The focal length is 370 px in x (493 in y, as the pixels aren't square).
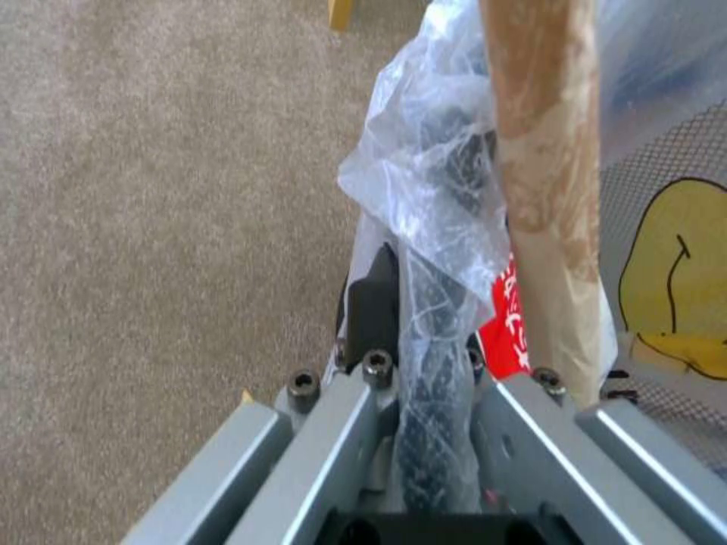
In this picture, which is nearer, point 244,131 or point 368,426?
point 368,426

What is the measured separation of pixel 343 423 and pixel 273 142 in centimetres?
42.2

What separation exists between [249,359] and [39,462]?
0.578ft

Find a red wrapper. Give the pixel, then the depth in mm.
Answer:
(503,328), 212 mm

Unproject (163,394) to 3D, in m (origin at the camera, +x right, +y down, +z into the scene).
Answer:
(-0.185, 0.083, 0.341)

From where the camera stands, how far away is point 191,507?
0.063 meters

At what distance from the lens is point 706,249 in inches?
7.45

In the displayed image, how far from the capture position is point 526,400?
3.34 inches

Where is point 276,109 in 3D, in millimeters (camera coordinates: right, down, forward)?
(-111, -162, 478)

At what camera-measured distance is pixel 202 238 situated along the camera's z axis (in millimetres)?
398

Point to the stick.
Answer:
(546,188)

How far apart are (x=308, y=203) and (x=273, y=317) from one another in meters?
0.117

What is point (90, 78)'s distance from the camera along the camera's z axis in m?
0.419

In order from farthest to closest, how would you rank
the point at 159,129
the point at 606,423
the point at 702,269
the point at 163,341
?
the point at 159,129 > the point at 163,341 > the point at 702,269 > the point at 606,423

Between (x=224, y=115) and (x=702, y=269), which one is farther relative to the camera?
(x=224, y=115)

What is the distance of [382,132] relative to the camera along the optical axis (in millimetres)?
130

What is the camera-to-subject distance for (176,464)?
0.327m

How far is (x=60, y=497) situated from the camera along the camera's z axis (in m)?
0.297

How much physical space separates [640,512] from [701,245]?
0.616 ft
